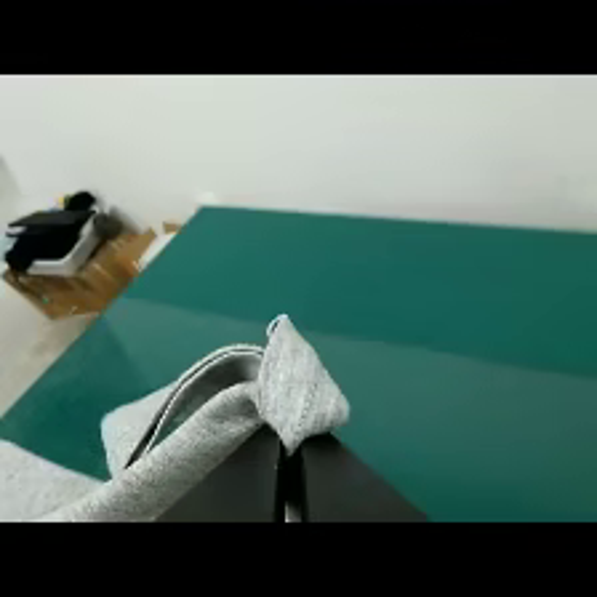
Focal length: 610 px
In camera coordinates, pixel column 219, row 505 has a depth of 114 mm.
In camera coordinates, pixel column 241, row 481 has a depth of 124 mm.
In camera coordinates, pixel column 339, row 478 has a depth of 123 mm.
